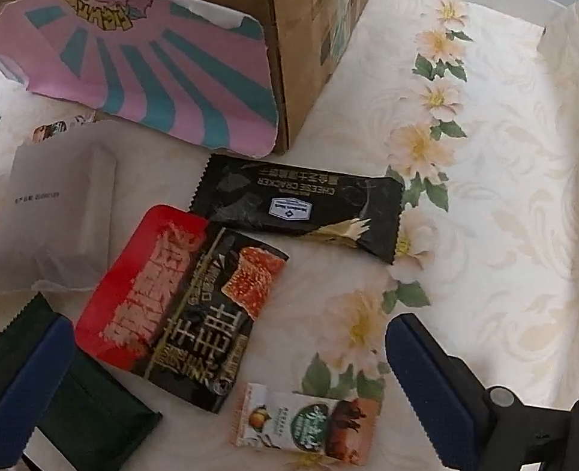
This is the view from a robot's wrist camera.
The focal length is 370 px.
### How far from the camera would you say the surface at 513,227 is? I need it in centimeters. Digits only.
16.4

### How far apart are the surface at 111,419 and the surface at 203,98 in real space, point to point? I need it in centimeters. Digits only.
15.5

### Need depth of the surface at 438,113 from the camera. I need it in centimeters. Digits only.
19.5

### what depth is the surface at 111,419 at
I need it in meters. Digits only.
0.133

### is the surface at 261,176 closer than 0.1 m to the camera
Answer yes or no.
no

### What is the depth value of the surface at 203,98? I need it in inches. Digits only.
6.5

